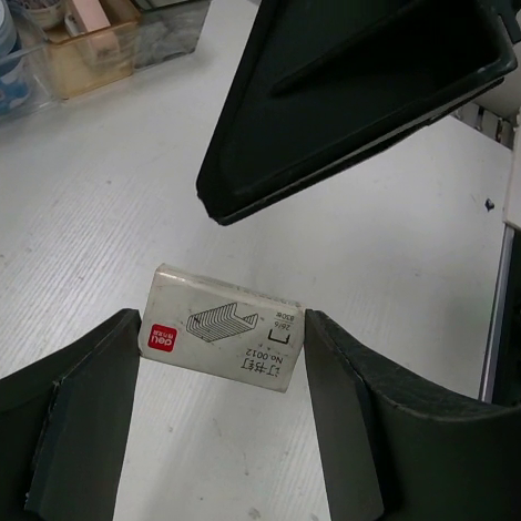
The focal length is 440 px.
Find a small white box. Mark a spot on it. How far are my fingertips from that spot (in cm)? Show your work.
Where the fingertips would meet: at (222, 319), depth ≈ 14.9 cm
Small white box: at (210, 326), depth ≈ 14.2 cm
Ahead = object depth - fingertip depth = 14.2 - 14.9 = -0.7 cm
Right of the fingertips ≈ -0.4 cm
Down from the fingertips ≈ 0.1 cm
Distance = sqrt(ahead^2 + right^2 + down^2) = sqrt((-0.7)^2 + (-0.4)^2 + 0.1^2) = 0.8 cm
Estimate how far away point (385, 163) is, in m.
0.453
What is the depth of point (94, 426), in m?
0.099
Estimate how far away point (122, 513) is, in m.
0.282
